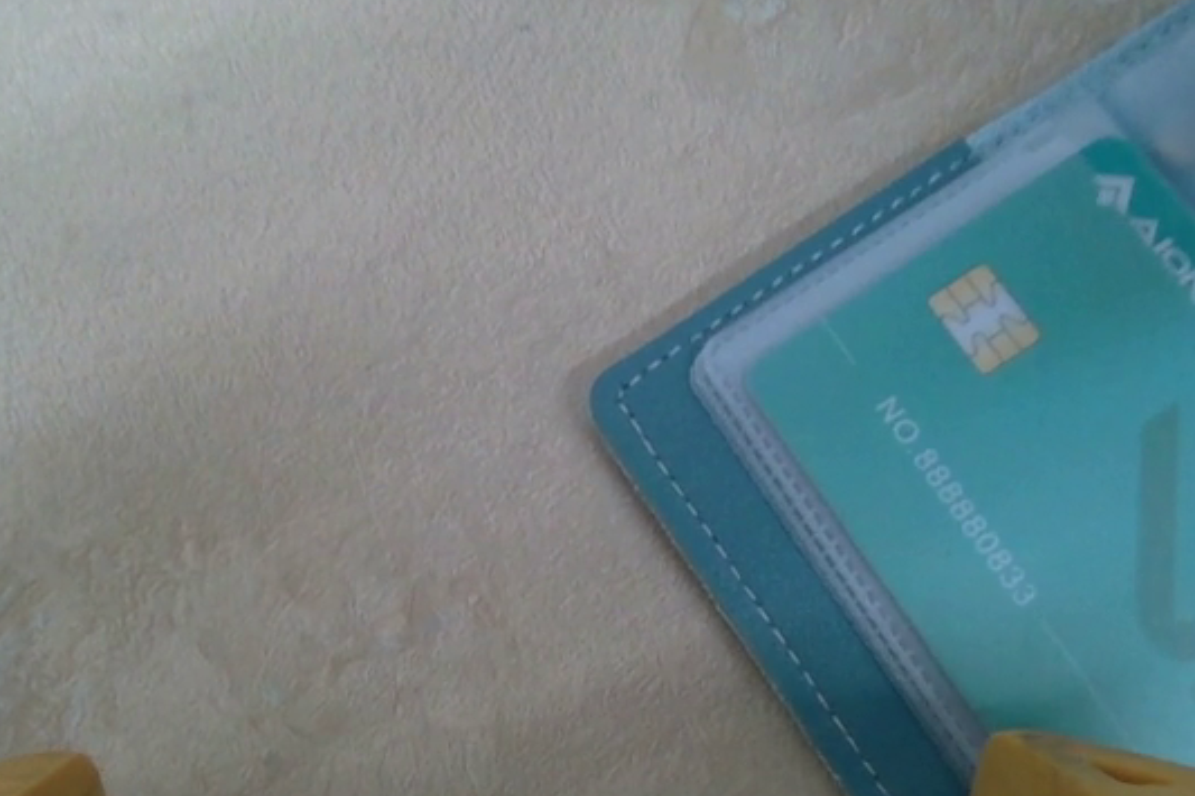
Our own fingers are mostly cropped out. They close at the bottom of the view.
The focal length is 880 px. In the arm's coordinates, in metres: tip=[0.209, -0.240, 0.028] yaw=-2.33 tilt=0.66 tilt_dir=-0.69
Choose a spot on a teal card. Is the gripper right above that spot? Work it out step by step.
Teal card: pixel (1025, 445)
Going straight down, the gripper lands at: (535, 763)
Error right in the image ≈ 0.057 m
Error up in the image ≈ 0.036 m
Image right, in the arm's axes = (cos(yaw), sin(yaw)) = (cos(-2.33), sin(-2.33)) = (-0.688, -0.725)
Image up, in the arm's axes = (-sin(yaw), cos(yaw)) = (0.725, -0.688)
Move = error right × image right + error up × image up = 0.057 × (-0.688, -0.725) + 0.036 × (0.725, -0.688) = (-0.013, -0.066) m
Goal = tip + move = (0.209, -0.240) + (-0.013, -0.066) = (0.196, -0.306) m
Length of the move = √((-0.013)² + (-0.066)²) = 0.067 m
Lined up (within 0.02 m)? 0.067 ≥ 0.02, so no
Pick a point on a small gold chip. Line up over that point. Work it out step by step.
Small gold chip: pixel (980, 321)
Going straight down, the gripper lands at: (535, 763)
Error right in the image ≈ 0.052 m
Error up in the image ≈ 0.051 m
Image right, in the arm's axes = (cos(yaw), sin(yaw)) = (cos(-2.33), sin(-2.33)) = (-0.688, -0.725)
Image up, in the arm's axes = (-sin(yaw), cos(yaw)) = (0.725, -0.688)
Move = error right × image right + error up × image up = 0.052 × (-0.688, -0.725) + 0.051 × (0.725, -0.688) = (0.001, -0.073) m
Goal = tip + move = (0.209, -0.240) + (0.001, -0.073) = (0.210, -0.313) m
Length of the move = √(0.001² + (-0.073)²) = 0.073 m
Already lined up (within 0.02 m)? 0.073 ≥ 0.02, so no
